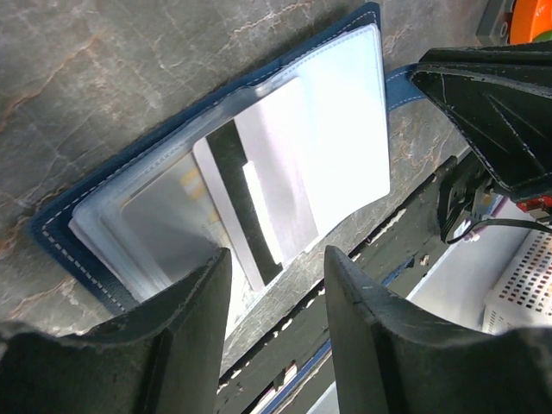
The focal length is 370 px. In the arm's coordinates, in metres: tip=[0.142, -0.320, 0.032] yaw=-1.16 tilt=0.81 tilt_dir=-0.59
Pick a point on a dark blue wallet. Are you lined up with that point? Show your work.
Dark blue wallet: at (49, 228)
Spot straight below the gripper: (251, 239)
Offset right in the image: about -0.069 m
Offset up in the image: about 0.030 m
Image right, in the arm's axes = (cos(yaw), sin(yaw)) = (cos(-1.16), sin(-1.16)) = (0.399, -0.917)
Image up, in the arm's axes = (-sin(yaw), cos(yaw)) = (0.917, 0.399)
Move = offset right * image right + offset up * image up = -0.069 * (0.399, -0.917) + 0.030 * (0.917, 0.399) = (0.000, 0.075) m
Goal = tip + move = (0.142, -0.320) + (0.000, 0.075) = (0.142, -0.245) m
Length of the move = sqrt(0.000^2 + 0.075^2) = 0.075 m
Lined up (within 0.02 m)? 0.075 >= 0.02, so no
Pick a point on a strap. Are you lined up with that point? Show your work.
Strap: at (402, 92)
Spot straight below the gripper: (251, 239)
Offset right in the image: about 0.115 m
Offset up in the image: about 0.046 m
Image right, in the arm's axes = (cos(yaw), sin(yaw)) = (cos(-1.16), sin(-1.16)) = (0.399, -0.917)
Image up, in the arm's axes = (-sin(yaw), cos(yaw)) = (0.917, 0.399)
Move = offset right * image right + offset up * image up = 0.115 * (0.399, -0.917) + 0.046 * (0.917, 0.399) = (0.088, -0.087) m
Goal = tip + move = (0.142, -0.320) + (0.088, -0.087) = (0.230, -0.407) m
Length of the move = sqrt(0.088^2 + (-0.087)^2) = 0.124 m
Lined up (within 0.02 m)? 0.124 >= 0.02, so no
